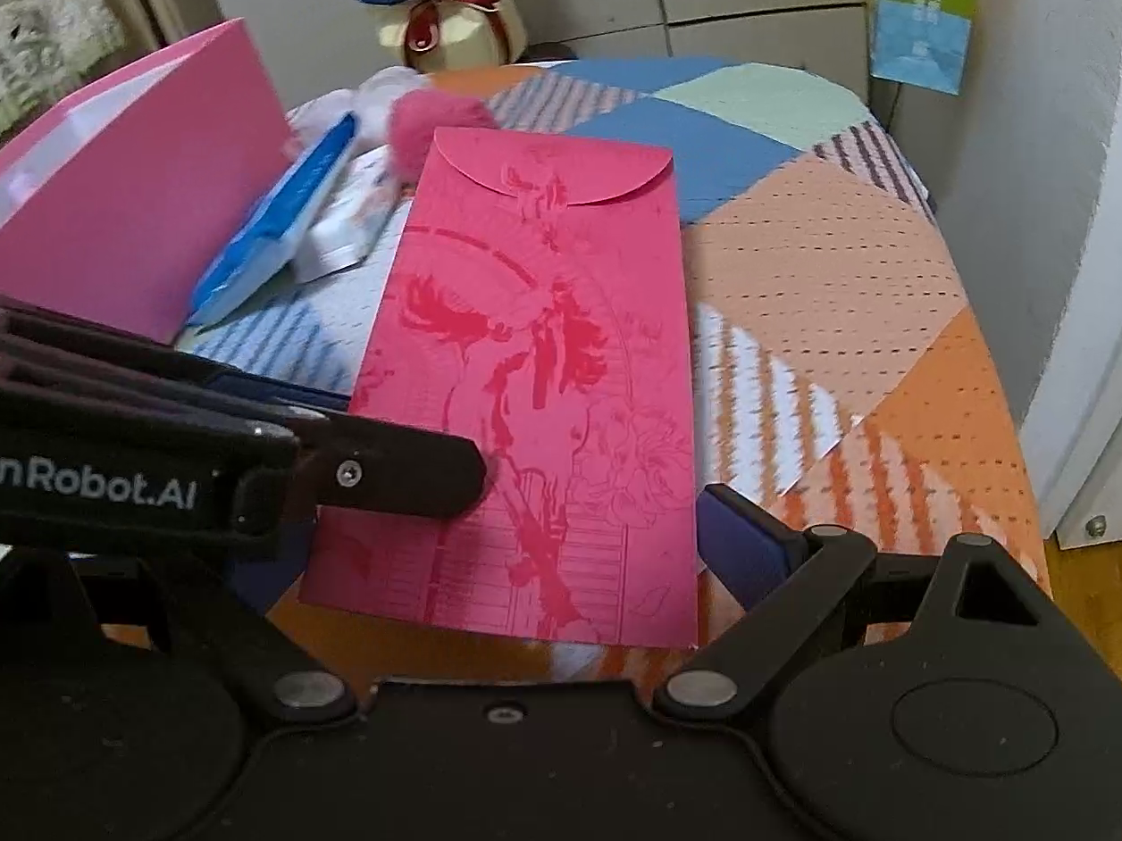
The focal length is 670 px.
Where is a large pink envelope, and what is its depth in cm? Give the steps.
Location: (531, 322)
Endpoints: (362, 367), (692, 401)
Size in pixels = sqrt((692 - 362)**2 + (401 - 367)**2) = 332 px
Actual size ~ 8.4 cm
Depth = focal length * actual size / size in pixels = 670 * 8.4 / 332 = 17.0 cm
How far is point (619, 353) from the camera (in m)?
0.17
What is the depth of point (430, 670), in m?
0.16
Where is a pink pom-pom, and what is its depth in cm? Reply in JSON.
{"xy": [427, 109], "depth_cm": 33.2}
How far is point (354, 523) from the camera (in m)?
0.14
